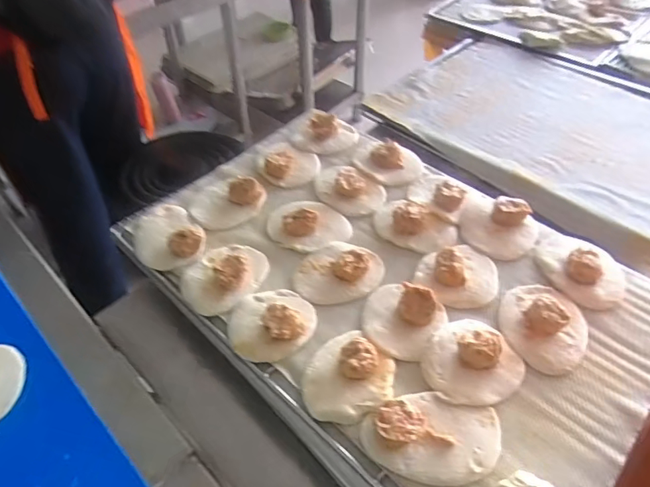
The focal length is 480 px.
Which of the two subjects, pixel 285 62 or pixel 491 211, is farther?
pixel 285 62

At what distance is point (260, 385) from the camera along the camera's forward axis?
0.504 m

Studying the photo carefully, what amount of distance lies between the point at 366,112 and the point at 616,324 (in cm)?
57.6

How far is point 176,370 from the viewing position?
587 mm

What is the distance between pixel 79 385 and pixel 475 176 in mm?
657

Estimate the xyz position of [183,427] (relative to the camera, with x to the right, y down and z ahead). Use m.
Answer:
(-0.155, 0.201, 0.526)

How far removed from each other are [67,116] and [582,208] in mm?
978

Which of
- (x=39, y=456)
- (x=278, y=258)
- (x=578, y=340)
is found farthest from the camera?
(x=278, y=258)

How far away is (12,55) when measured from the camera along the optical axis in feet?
2.841

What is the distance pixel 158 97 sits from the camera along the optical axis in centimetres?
197.9

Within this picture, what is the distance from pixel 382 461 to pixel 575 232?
0.474 m

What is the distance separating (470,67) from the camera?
1029mm

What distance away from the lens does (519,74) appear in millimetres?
993

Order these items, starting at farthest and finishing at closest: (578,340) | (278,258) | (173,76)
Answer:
1. (173,76)
2. (278,258)
3. (578,340)

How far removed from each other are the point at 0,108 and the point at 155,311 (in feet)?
1.858

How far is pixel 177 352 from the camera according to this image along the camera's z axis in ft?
2.012

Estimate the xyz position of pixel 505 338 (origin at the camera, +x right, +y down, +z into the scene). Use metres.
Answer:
(0.193, 0.102, 0.526)

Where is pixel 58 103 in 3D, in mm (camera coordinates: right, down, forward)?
(-545, -286, 967)

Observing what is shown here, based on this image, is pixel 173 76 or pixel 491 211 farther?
pixel 173 76

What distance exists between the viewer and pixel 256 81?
243.8cm

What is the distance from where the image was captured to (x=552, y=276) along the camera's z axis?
57.4cm

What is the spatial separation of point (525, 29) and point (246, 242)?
0.872 meters

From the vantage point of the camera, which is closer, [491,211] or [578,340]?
[578,340]
